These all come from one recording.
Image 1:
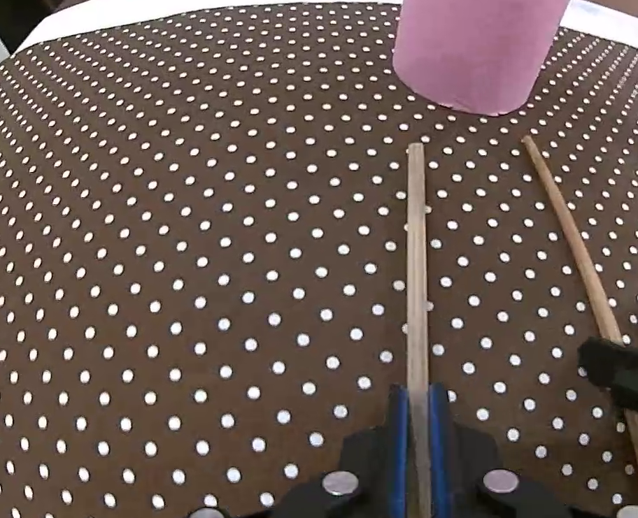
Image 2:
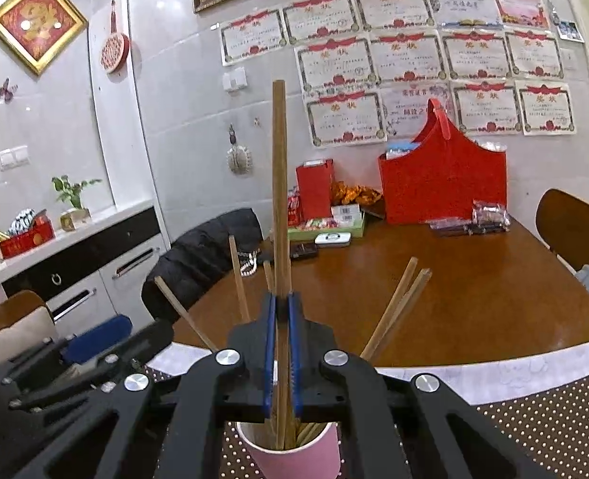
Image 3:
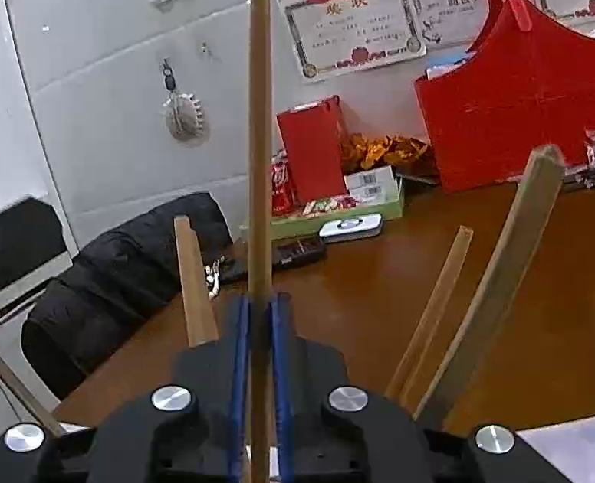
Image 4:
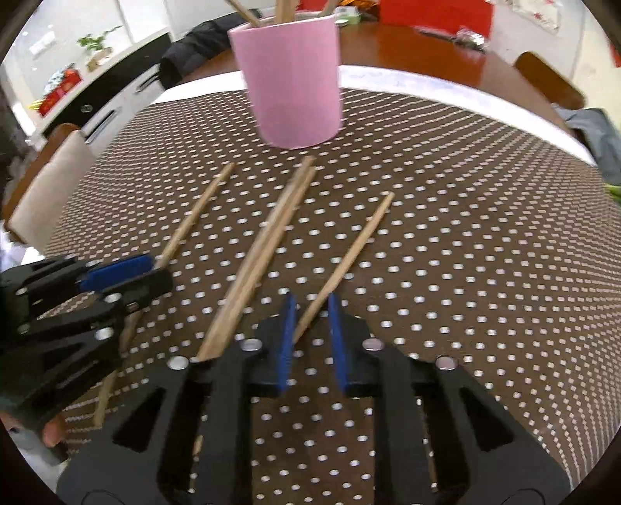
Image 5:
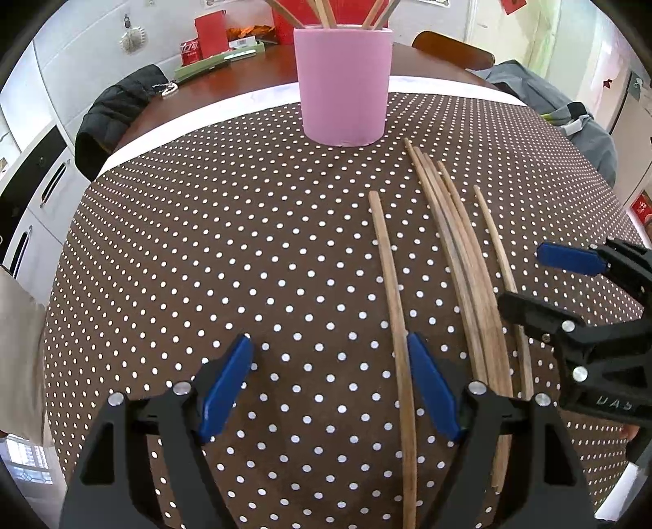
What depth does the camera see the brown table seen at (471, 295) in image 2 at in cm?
47.1
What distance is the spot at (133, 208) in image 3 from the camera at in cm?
127.4
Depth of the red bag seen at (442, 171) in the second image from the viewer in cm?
80.3
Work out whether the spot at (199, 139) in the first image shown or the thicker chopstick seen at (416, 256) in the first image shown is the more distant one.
spot at (199, 139) in the first image shown
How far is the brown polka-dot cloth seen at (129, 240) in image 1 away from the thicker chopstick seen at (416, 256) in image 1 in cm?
11.7
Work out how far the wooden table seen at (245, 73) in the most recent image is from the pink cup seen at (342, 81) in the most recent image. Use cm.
40.5
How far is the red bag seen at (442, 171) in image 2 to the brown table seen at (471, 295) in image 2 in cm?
46.9
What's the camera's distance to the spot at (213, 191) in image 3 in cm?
119.3
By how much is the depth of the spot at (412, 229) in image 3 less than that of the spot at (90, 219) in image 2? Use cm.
32.1
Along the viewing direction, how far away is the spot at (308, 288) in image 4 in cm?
14.0
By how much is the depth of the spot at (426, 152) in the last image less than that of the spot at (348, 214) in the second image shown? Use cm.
72.5
